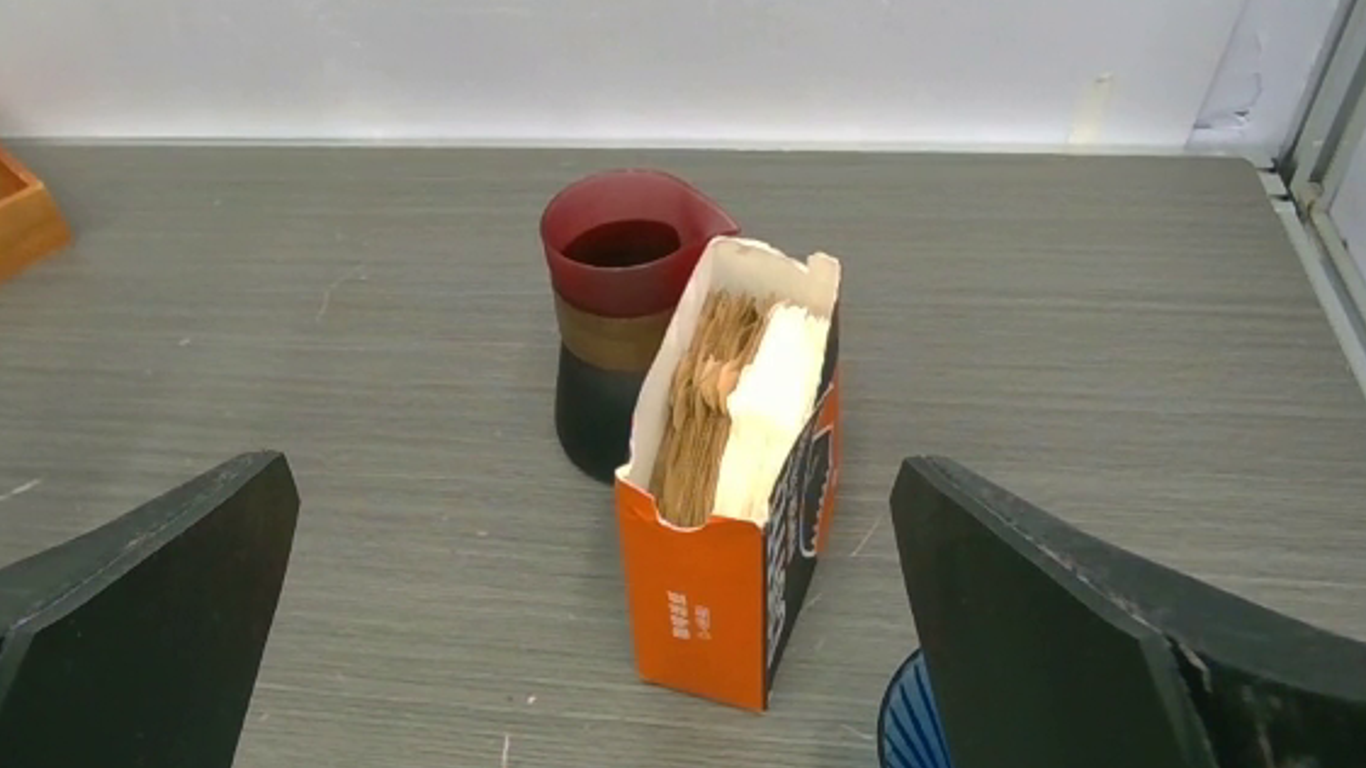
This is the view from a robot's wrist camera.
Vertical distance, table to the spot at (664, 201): 0.119 m
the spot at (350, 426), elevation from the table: 0.000 m
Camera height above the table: 0.400 m
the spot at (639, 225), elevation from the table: 0.107 m
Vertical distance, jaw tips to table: 0.285 m
